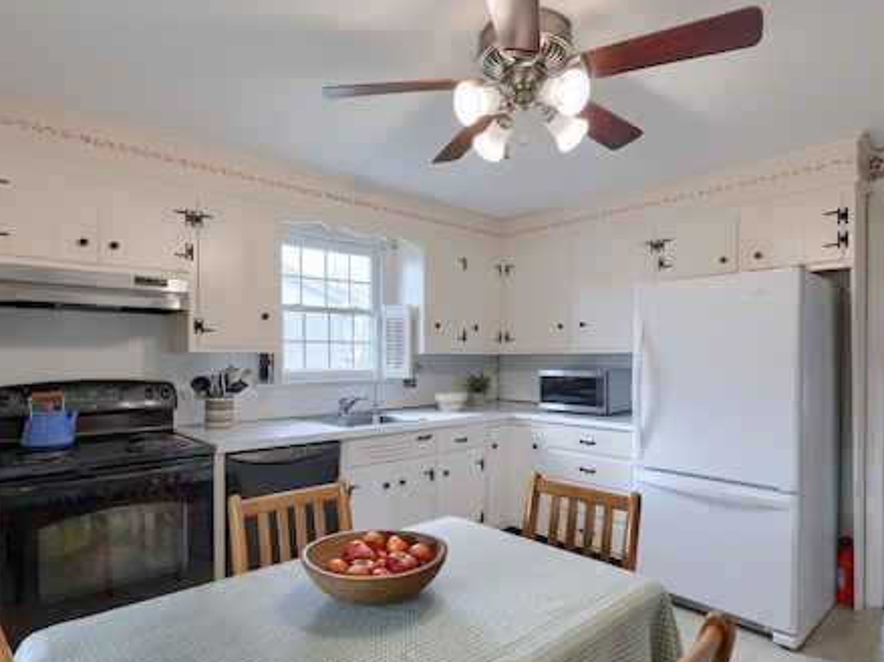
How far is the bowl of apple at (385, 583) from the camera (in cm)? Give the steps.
Edge pixels: (299, 559), (447, 556)
Real size ≈ 33.8 cm
Size in pixels = √((447 - 299)² + (559 - 556)²) = 148 px
Focal length ≈ 570 px
Distance = focal length × real size / size in pixels = 570 × 33.8 / 148 = 130.2 cm
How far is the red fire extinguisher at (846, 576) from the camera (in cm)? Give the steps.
Edge pixels: (845, 537), (845, 607)
Real size ≈ 36.3 cm
Size in pixels = 607 - 537 = 70 px
Distance = focal length × real size / size in pixels = 570 × 36.3 / 70 = 295.6 cm
